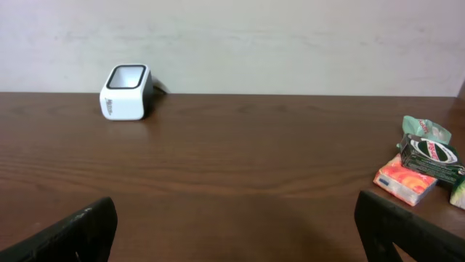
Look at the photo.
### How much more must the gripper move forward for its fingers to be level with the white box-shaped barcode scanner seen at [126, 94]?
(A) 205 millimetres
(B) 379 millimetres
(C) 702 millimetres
(B) 379 millimetres

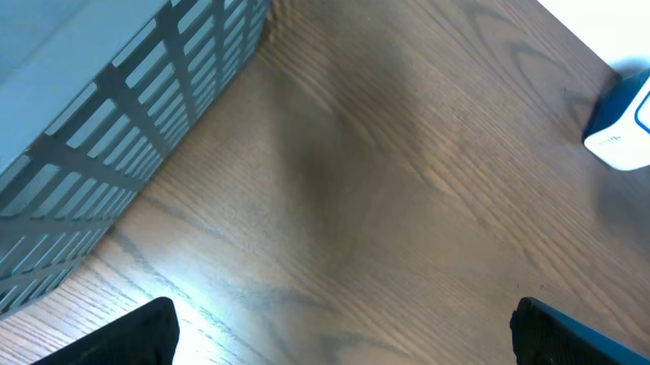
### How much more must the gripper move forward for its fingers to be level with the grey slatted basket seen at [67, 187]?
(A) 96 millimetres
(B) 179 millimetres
(A) 96 millimetres

